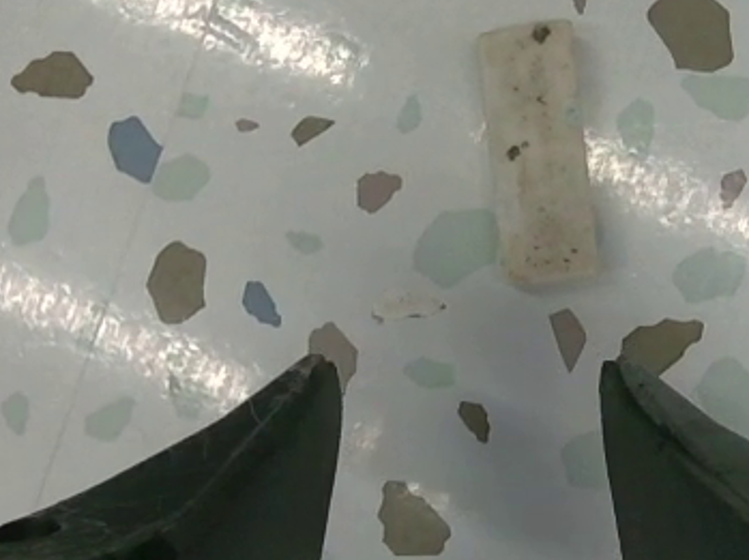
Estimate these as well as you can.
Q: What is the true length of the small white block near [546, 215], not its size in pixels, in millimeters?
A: 53 mm, roughly.
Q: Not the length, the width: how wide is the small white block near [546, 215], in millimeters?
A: 19 mm wide.
